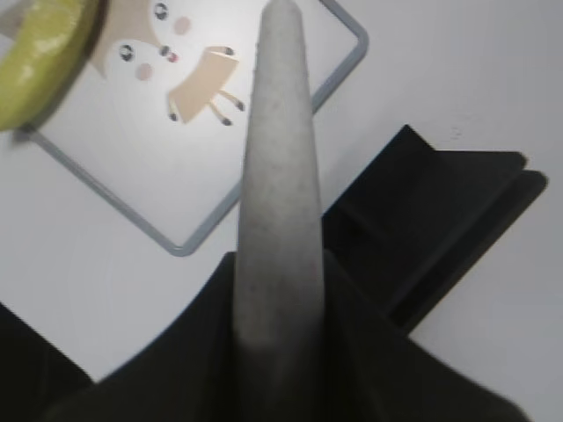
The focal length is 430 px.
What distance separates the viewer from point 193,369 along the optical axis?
0.067 m

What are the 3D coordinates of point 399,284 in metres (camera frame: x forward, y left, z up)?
(0.217, -0.058, -0.045)

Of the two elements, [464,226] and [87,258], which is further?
[87,258]

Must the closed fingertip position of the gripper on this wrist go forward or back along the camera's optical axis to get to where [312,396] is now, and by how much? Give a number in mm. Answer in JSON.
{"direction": "back", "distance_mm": 38}

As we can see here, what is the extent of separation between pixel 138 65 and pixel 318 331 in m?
0.273

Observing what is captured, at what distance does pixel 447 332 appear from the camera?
0.343m

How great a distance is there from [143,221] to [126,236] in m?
0.019

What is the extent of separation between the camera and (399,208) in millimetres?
287

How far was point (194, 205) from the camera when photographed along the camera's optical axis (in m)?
0.324

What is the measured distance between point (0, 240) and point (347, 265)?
0.262 metres

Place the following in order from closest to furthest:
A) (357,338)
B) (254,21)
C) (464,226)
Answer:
(357,338) → (464,226) → (254,21)

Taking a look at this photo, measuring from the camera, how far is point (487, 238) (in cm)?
21.1

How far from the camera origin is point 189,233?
0.327 meters

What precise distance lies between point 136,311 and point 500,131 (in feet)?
1.014

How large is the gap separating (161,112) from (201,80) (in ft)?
0.123

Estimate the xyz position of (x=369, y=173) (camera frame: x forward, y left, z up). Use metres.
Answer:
(0.323, -0.065, 0.016)

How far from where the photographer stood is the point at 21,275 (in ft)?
1.101

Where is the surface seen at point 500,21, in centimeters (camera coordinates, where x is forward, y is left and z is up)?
(31.0, -15.5, 12.3)

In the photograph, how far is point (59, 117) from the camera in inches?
12.33

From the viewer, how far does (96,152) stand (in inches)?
12.51

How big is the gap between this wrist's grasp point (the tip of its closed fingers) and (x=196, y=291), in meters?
0.233

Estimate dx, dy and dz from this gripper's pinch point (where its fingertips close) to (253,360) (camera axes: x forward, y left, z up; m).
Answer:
(-0.039, 0.004, -0.006)

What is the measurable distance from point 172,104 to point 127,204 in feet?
0.271

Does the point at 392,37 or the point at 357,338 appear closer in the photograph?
the point at 357,338

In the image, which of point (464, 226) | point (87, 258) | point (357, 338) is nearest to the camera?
point (357, 338)

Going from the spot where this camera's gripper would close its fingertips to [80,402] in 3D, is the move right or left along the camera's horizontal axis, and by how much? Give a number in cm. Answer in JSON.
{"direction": "left", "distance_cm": 2.6}

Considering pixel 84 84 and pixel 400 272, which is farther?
pixel 84 84
